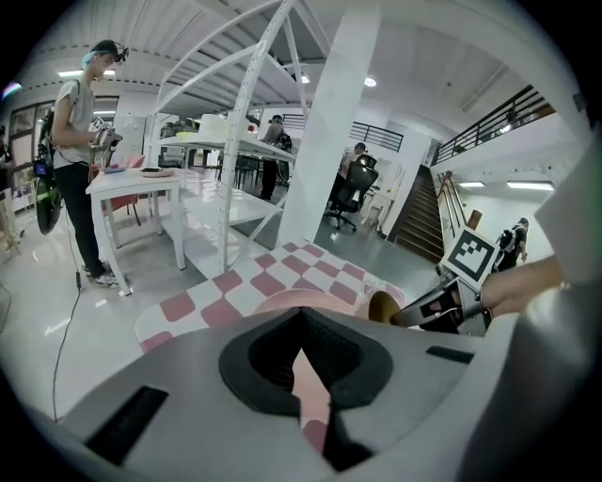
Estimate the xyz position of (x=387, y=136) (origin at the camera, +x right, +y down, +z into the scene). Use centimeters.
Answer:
(369.1, -426.1, 453.2)

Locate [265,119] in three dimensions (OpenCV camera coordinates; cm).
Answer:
(-157.6, -589.4, 566.2)

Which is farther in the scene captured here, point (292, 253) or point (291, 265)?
point (292, 253)

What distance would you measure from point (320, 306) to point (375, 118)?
7381 mm

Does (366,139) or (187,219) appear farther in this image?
(366,139)

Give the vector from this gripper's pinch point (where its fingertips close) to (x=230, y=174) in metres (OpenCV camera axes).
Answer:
(-0.285, -0.320, 0.418)

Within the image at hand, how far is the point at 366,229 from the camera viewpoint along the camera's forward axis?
8.764ft

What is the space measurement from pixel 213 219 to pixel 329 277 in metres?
0.636

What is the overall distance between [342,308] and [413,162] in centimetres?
311.8

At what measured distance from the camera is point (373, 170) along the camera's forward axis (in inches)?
69.65

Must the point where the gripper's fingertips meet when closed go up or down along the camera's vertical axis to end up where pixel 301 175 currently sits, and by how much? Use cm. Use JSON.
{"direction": "up", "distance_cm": 44.4}

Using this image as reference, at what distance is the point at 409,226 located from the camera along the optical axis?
257.1cm

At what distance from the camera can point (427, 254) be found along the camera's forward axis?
7.213 feet

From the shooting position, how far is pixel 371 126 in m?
4.603

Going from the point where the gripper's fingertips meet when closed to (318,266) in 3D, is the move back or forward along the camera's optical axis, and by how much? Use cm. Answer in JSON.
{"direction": "forward", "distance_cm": 37.7}

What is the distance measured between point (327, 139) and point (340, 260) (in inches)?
26.42

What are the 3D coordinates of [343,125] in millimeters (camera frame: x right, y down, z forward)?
(282, -696, 713)

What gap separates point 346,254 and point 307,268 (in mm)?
1274

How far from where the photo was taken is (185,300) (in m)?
0.236

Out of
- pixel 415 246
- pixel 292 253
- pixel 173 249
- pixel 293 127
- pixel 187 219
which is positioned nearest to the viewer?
pixel 292 253

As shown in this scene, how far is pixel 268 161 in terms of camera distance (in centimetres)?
240.8

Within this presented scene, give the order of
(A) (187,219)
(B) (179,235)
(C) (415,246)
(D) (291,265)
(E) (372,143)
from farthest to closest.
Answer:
(E) (372,143)
(C) (415,246)
(A) (187,219)
(B) (179,235)
(D) (291,265)

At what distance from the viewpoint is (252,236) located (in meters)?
0.885

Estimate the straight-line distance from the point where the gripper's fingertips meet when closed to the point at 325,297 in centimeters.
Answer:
24.0

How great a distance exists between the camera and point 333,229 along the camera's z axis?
7.268ft

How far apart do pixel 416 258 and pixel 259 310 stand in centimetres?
285.2
